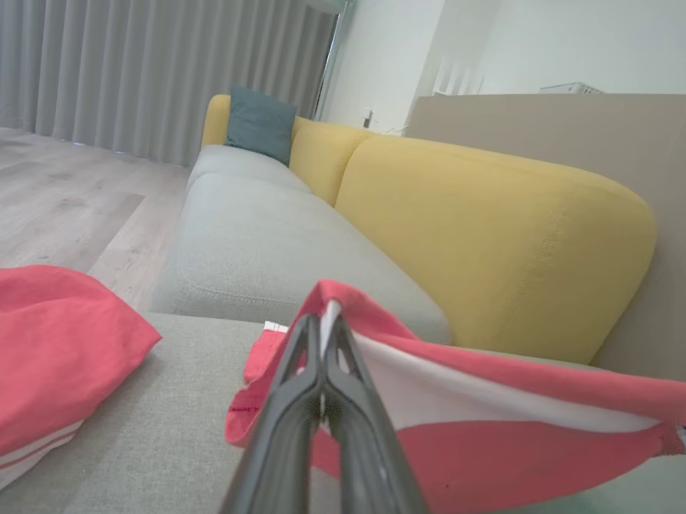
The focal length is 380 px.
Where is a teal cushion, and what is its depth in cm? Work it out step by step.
Pixel: (259, 122)
Endpoints: (229, 113), (291, 135)
Apparent size = √((291 - 229)² + (135 - 113)²) = 66 px
Actual size ≈ 44.1 cm
Distance = focal length · actual size / apparent size = 380 · 44.1 / 66 = 253.9 cm
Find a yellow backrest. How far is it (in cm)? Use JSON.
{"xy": [489, 246], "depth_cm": 75.7}
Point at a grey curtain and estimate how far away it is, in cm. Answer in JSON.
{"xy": [119, 70], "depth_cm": 304.1}
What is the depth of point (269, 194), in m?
1.248
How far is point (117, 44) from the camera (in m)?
2.962
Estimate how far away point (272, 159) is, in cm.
250.4
